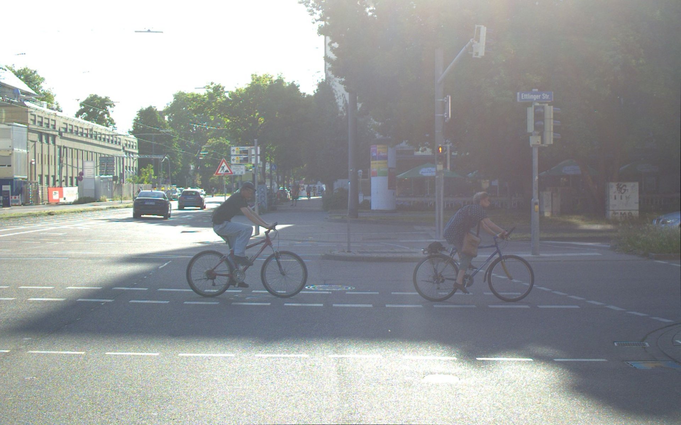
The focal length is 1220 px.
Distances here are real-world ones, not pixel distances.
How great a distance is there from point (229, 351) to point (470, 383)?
2720 mm

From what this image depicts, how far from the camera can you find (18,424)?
804 centimetres

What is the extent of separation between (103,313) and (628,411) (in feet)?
25.4

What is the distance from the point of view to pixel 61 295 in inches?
673

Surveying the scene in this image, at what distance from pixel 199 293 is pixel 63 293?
195cm

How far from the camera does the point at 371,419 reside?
8437mm

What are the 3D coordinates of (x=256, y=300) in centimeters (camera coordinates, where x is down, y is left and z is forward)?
(128, 114, 1699)

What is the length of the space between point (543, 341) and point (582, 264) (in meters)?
10.8

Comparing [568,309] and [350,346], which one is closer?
[350,346]

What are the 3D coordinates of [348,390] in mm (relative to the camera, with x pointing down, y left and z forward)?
(1434, -82, 9598)

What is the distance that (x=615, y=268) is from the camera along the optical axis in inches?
887

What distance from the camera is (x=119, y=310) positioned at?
1543 centimetres

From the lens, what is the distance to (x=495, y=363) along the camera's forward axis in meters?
11.3

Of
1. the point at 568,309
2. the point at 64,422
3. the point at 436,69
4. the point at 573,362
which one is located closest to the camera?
the point at 64,422

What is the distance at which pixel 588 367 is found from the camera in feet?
36.6

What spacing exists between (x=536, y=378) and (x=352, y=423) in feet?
8.87

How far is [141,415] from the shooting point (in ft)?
27.7

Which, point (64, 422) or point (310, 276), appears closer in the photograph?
point (64, 422)

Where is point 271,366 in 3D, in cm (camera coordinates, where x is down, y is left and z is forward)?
(139, 59, 1074)

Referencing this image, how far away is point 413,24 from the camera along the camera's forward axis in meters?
45.9

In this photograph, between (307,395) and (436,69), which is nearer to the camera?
(307,395)

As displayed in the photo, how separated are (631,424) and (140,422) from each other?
10.9 feet

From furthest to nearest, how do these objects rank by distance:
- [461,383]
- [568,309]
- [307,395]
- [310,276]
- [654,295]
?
[310,276] → [654,295] → [568,309] → [461,383] → [307,395]
